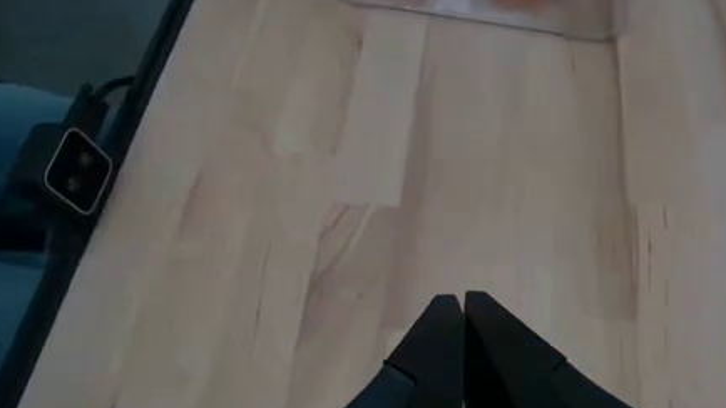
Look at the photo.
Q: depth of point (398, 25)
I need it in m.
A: Approximately 0.417 m.
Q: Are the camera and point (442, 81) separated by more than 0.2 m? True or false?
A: True.
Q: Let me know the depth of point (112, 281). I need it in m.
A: Approximately 0.337 m.
